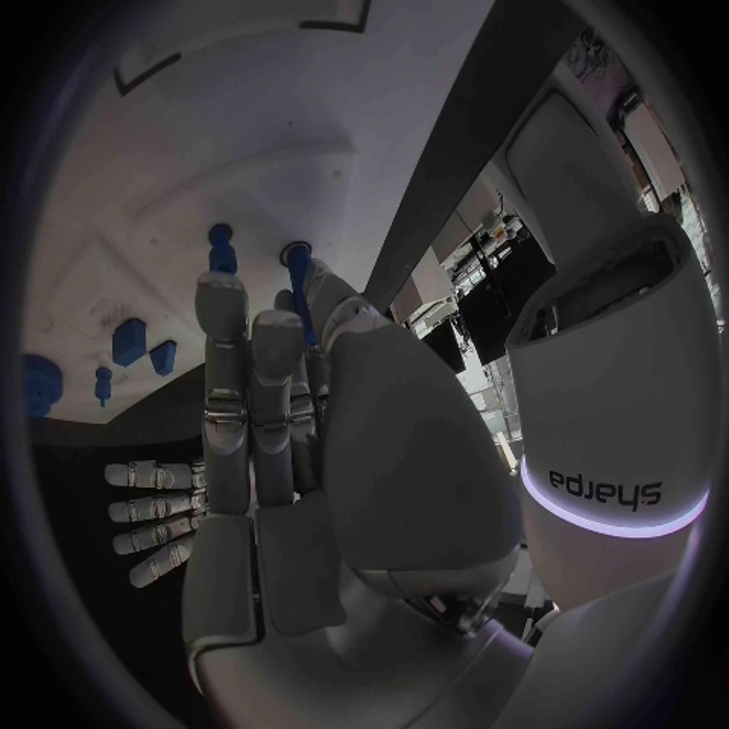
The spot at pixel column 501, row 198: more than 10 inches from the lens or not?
yes
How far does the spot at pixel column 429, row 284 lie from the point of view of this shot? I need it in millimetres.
approx. 1346 millimetres
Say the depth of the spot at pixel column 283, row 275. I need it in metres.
approx. 0.138 metres
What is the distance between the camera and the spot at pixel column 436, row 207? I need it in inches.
approx. 6.2 inches
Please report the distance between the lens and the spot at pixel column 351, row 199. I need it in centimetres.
approx. 11.0 centimetres
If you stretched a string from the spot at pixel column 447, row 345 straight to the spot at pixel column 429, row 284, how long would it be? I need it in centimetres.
approx. 38.9 centimetres
